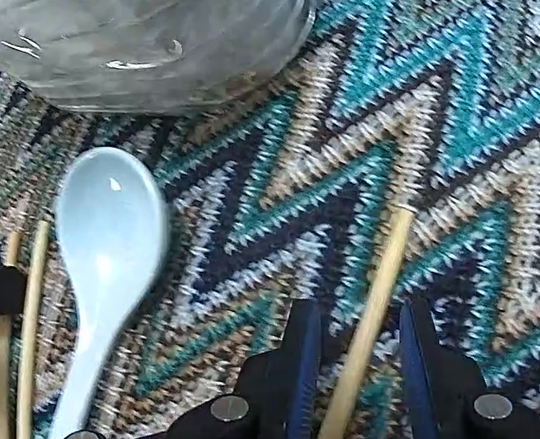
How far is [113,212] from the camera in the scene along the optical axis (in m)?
0.171

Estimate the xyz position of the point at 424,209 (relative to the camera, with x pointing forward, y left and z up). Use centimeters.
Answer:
(14.2, -4.6, 0.3)

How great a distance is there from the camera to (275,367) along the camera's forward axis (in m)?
0.093

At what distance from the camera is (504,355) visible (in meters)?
0.120

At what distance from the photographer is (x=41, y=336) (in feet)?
0.619

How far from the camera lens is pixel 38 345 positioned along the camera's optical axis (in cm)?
18.8

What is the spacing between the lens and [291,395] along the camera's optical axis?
0.085 metres

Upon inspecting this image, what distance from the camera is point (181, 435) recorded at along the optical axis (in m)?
0.074

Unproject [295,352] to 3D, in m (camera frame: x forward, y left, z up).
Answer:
(0.097, -0.005, -0.027)

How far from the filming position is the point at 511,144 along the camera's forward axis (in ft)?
0.444

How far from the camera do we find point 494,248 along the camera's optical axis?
0.426 feet

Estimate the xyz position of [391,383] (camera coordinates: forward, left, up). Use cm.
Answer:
(13.1, -3.3, -4.7)
